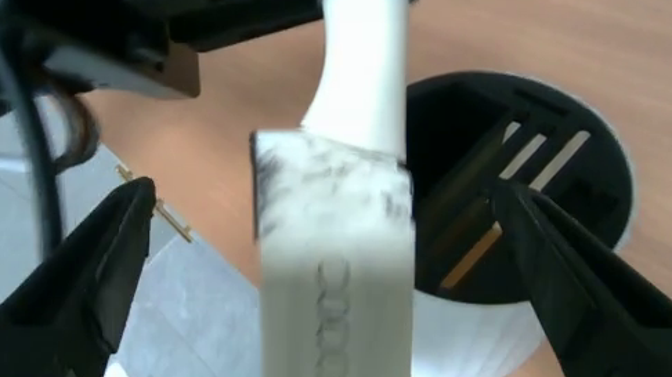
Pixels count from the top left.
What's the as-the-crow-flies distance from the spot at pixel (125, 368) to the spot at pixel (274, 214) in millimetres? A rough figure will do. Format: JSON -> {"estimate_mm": 1497}
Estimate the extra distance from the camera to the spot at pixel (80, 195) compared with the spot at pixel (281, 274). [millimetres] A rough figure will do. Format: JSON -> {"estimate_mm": 1034}
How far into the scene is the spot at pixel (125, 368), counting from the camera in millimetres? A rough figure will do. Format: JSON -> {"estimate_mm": 1343}
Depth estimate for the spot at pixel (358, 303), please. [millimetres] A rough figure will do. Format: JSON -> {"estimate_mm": 113}
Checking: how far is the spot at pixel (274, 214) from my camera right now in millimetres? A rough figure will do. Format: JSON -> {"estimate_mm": 115}
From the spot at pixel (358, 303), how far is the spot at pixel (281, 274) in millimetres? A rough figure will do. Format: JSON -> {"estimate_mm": 21}
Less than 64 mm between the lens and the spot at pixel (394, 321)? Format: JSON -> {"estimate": false}
